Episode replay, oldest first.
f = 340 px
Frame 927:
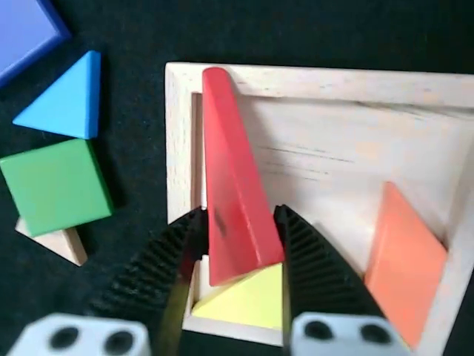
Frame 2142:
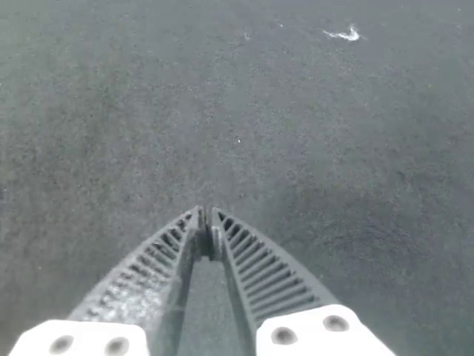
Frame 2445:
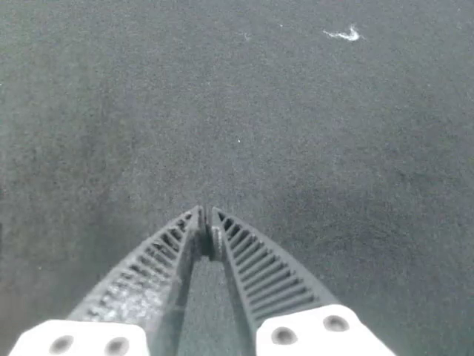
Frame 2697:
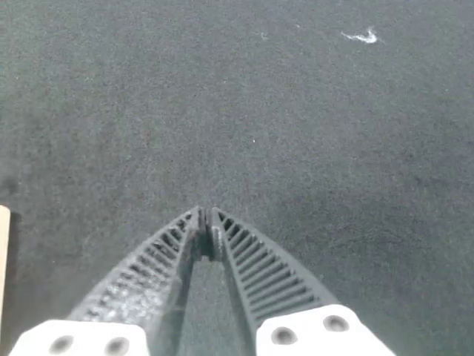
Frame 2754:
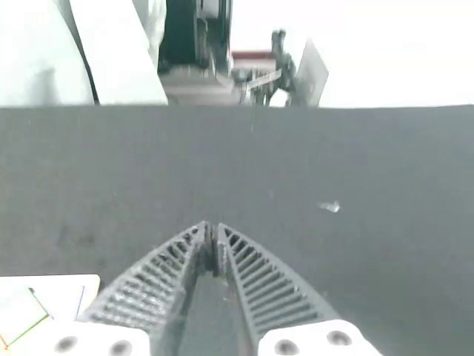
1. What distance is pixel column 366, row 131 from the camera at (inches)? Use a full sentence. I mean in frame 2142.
Pixel column 366, row 131 has a depth from the camera of 8.0 in.
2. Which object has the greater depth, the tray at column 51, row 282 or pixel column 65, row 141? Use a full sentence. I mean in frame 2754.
Ranking the tray at column 51, row 282 and pixel column 65, row 141 by depth, the farther comes out as pixel column 65, row 141.
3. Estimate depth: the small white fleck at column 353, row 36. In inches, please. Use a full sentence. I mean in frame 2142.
The estimated depth of the small white fleck at column 353, row 36 from the camera is 9.2 in.
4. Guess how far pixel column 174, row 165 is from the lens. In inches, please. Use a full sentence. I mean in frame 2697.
From where the picture was taken, pixel column 174, row 165 is about 8.0 in away.
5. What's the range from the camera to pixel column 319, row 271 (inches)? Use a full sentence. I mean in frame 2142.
The range from the camera to pixel column 319, row 271 is 6.9 in.
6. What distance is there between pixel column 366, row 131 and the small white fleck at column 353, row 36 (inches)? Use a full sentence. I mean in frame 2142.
Measured point to point, pixel column 366, row 131 and the small white fleck at column 353, row 36 are 2.9 in apart.
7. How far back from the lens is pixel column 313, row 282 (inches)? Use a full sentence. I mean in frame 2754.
From the look of it, pixel column 313, row 282 is 12.6 in from the camera.
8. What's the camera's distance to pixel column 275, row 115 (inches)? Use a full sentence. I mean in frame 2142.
Relative to the camera, pixel column 275, row 115 sits at a depth of 8.4 in.
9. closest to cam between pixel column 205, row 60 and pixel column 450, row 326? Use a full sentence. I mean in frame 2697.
Of pixel column 450, row 326 and pixel column 205, row 60, the one nearer the lens is pixel column 450, row 326.
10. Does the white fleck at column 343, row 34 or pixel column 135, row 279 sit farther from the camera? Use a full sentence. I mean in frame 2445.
Comparing how far the white fleck at column 343, row 34 and pixel column 135, row 279 are from the camera, the farther is the white fleck at column 343, row 34.
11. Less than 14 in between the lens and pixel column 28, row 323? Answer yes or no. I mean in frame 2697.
Yes
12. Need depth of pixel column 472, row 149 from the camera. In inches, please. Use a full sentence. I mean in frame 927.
Relative to the camera, pixel column 472, row 149 sits at a depth of 4.7 in.
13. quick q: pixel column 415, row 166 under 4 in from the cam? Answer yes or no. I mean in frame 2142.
No
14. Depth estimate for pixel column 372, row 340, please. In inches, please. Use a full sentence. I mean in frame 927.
Pixel column 372, row 340 sits 2.9 in from the camera.
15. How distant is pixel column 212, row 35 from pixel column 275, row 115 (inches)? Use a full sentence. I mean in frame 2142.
The Euclidean distance from pixel column 275, row 115 to pixel column 212, row 35 measures 3.2 in.
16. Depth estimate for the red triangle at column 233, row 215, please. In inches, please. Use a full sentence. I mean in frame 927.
The depth at the red triangle at column 233, row 215 is 4.5 in.
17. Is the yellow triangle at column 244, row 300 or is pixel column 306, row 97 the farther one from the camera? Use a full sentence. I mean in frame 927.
Of the yellow triangle at column 244, row 300 and pixel column 306, row 97, the more distant from the viewpoint is the yellow triangle at column 244, row 300.
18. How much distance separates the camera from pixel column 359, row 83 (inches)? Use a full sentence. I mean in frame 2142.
Pixel column 359, row 83 appears at a camera distance of 8.6 in.
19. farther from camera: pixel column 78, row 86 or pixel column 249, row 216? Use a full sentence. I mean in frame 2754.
Of pixel column 78, row 86 and pixel column 249, row 216, the one farther from the camera is pixel column 78, row 86.
